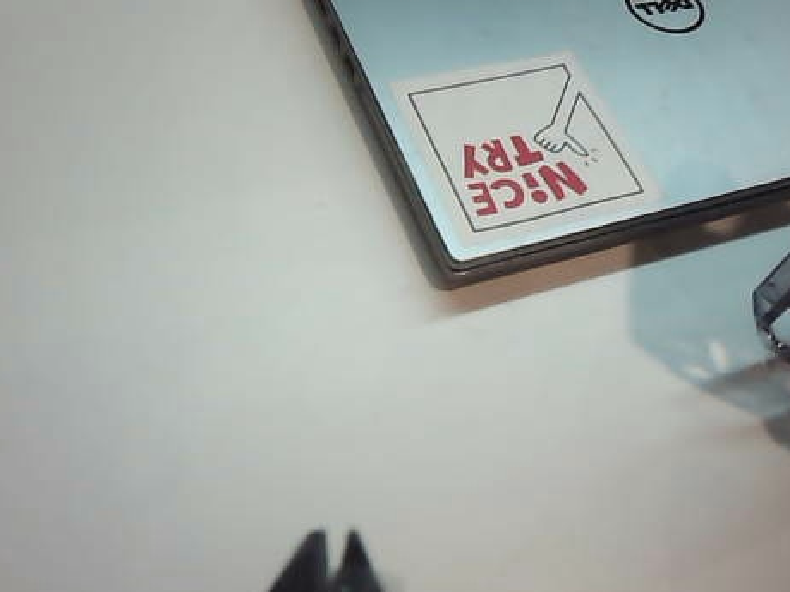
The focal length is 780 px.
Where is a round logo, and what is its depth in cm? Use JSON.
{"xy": [662, 6], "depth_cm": 39.0}
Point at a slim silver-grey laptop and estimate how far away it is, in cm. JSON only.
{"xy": [593, 62], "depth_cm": 36.1}
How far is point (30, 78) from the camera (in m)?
0.346
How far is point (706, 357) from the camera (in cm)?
30.1
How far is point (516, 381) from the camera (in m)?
0.286
